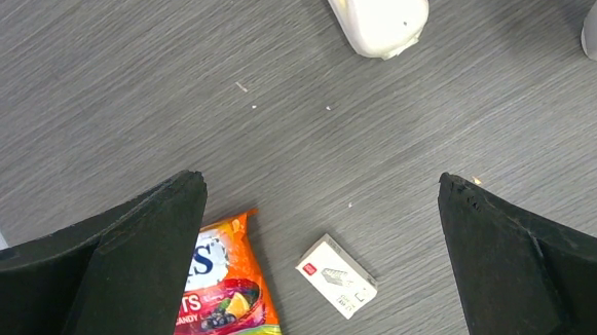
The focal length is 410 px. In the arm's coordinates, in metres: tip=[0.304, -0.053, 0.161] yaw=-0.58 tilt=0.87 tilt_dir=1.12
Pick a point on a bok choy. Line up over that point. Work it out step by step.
Bok choy: pixel (380, 7)
Where the gripper would land: (352, 153)
Error right in the picture ≈ 0.021 m
Error up in the picture ≈ 0.089 m
Picture right, in the arm's axes = (cos(yaw), sin(yaw)) = (cos(-0.58), sin(-0.58)) = (0.836, -0.548)
Picture up, in the arm's axes = (-sin(yaw), cos(yaw)) = (0.548, 0.836)
Move = error right · picture right + error up · picture up = 0.021 · (0.836, -0.548) + 0.089 · (0.548, 0.836) = (0.066, 0.063) m
Goal = tip + move = (0.304, -0.053) + (0.066, 0.063) = (0.370, 0.010) m
Distance to move = √(0.066² + 0.063²) = 0.091 m
Lined up already (within 0.02 m)? 0.091 ≥ 0.02, so no
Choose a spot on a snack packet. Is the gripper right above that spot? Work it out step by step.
Snack packet: pixel (227, 333)
Where the gripper would land: (352, 153)
Error right in the picture ≈ -0.088 m
Error up in the picture ≈ -0.128 m
Picture right, in the arm's axes = (cos(yaw), sin(yaw)) = (cos(-0.58), sin(-0.58)) = (0.836, -0.548)
Picture up, in the arm's axes = (-sin(yaw), cos(yaw)) = (0.548, 0.836)
Move = error right · picture right + error up · picture up = -0.088 · (0.836, -0.548) + (-0.128) · (0.548, 0.836) = (-0.144, -0.059) m
Goal = tip + move = (0.304, -0.053) + (-0.144, -0.059) = (0.160, -0.112) m
Distance to move = √((-0.144)² + (-0.059)²) = 0.156 m
Lined up (within 0.02 m)? 0.156 ≥ 0.02, so no
